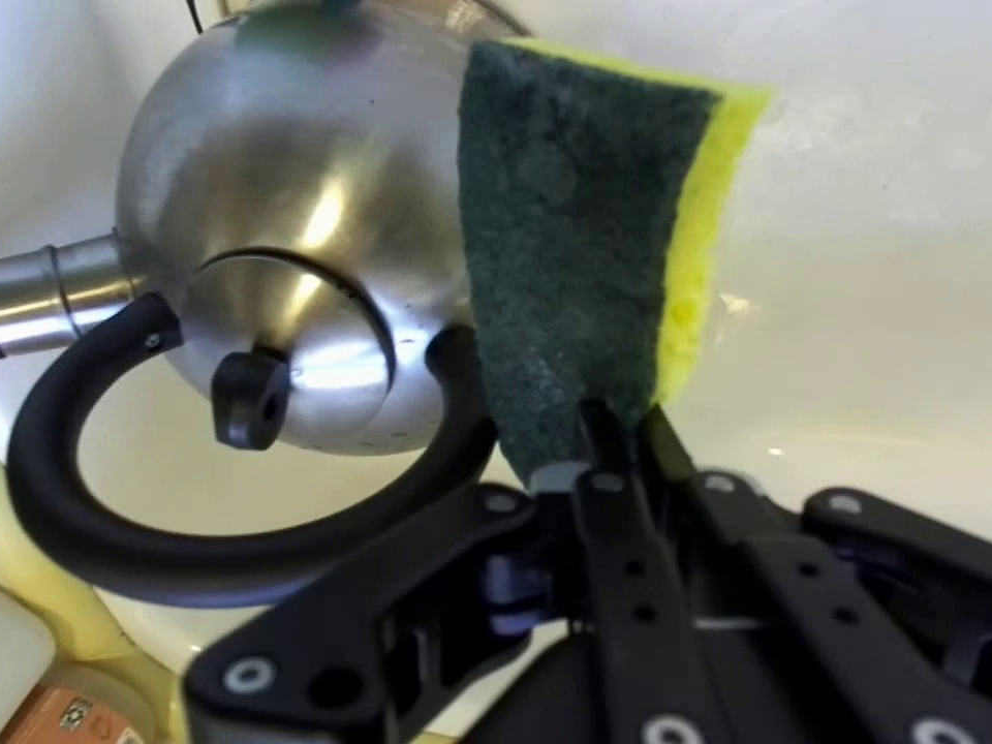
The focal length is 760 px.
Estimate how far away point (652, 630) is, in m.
0.085
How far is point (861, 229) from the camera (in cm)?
31.8
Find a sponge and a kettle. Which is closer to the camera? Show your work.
Sponge: at (603, 141), depth ≈ 13.9 cm
Kettle: at (273, 272), depth ≈ 23.7 cm
Compare the depths: 13.9 < 23.7
Answer: sponge
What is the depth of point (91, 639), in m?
0.381
